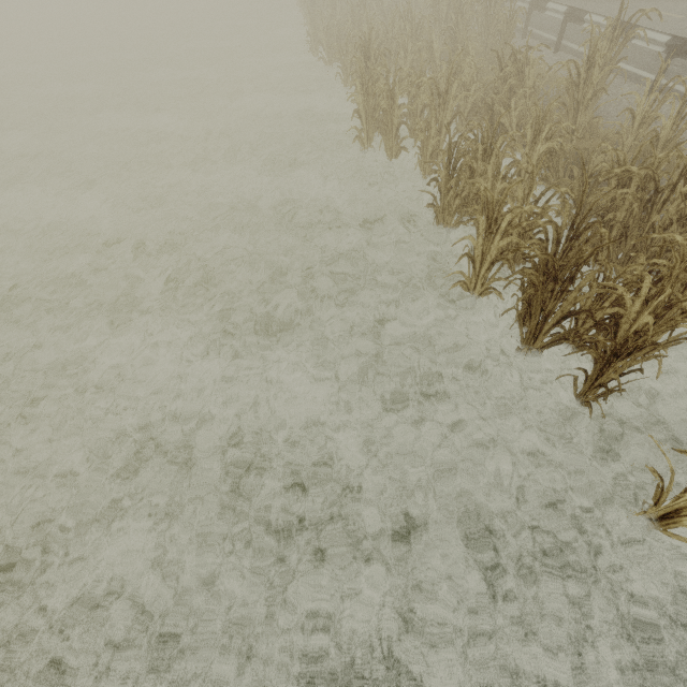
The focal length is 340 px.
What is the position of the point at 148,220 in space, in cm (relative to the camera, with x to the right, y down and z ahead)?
(-443, -280, 782)

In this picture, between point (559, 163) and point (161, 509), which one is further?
point (559, 163)

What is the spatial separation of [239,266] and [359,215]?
2.61 metres

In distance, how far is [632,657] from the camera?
2.73m

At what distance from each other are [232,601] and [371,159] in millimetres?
8836

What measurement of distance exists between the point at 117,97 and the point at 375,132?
12.8 m

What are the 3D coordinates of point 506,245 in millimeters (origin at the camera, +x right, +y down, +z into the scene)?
(2437, -1472, 5148)

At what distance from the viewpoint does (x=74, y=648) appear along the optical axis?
3.19 m

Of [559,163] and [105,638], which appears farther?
[559,163]

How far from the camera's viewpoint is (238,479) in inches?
157

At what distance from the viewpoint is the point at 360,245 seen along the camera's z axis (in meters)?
6.38

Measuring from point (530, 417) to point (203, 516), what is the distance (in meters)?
3.88

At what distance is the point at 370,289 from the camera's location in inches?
222

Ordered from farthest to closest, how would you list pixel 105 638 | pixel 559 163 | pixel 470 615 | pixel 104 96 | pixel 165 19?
1. pixel 165 19
2. pixel 104 96
3. pixel 559 163
4. pixel 105 638
5. pixel 470 615

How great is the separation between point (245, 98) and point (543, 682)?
15.8m

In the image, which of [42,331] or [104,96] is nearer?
[42,331]

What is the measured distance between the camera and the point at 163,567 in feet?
11.5

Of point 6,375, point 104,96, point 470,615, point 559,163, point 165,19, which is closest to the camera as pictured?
point 470,615

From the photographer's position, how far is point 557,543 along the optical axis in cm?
325

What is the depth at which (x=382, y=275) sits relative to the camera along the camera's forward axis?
5.81 meters

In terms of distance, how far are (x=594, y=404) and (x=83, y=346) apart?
738cm

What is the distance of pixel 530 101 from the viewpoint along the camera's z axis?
6.62 m
